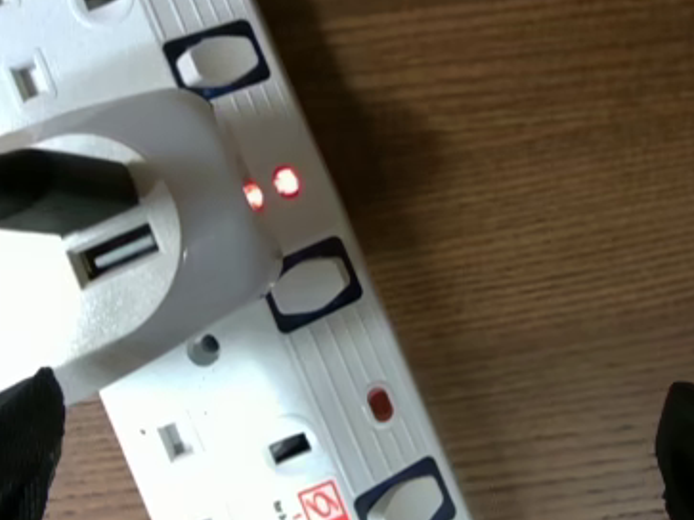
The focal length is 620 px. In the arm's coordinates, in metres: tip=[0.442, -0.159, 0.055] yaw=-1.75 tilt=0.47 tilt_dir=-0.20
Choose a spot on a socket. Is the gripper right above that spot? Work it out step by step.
Socket: at (331, 341)
Going straight down, the gripper lands at: (359, 345)
Offset right in the picture ~ -0.006 m
Offset up in the picture ~ 0.001 m
Picture right, in the arm's axes = (cos(yaw), sin(yaw)) = (cos(-1.75), sin(-1.75)) = (-0.178, -0.984)
Picture up, in the arm's axes = (-sin(yaw), cos(yaw)) = (0.984, -0.178)
Move = offset right * picture right + offset up * picture up = -0.006 * (-0.178, -0.984) + 0.001 * (0.984, -0.178) = (0.002, 0.006) m
Goal = tip + move = (0.442, -0.159) + (0.002, 0.006) = (0.444, -0.153) m
Length of the move = sqrt(0.002**2 + 0.006**2) = 0.006 m
Lined up (within 0.02 m)? 0.006 < 0.02, so yes
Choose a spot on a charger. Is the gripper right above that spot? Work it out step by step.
Charger: at (44, 251)
Going straight down, the gripper lands at: (359, 345)
Offset right in the picture ~ -0.053 m
Offset up in the picture ~ 0.023 m
Picture right, in the arm's axes = (cos(yaw), sin(yaw)) = (cos(-1.75), sin(-1.75)) = (-0.178, -0.984)
Picture up, in the arm's axes = (-sin(yaw), cos(yaw)) = (0.984, -0.178)
Move = offset right * picture right + offset up * picture up = -0.053 * (-0.178, -0.984) + 0.023 * (0.984, -0.178) = (0.032, 0.048) m
Goal = tip + move = (0.442, -0.159) + (0.032, 0.048) = (0.474, -0.111) m
Length of the move = sqrt(0.032**2 + 0.048**2) = 0.058 m
Lined up (within 0.02 m)? 0.058 >= 0.02, so no
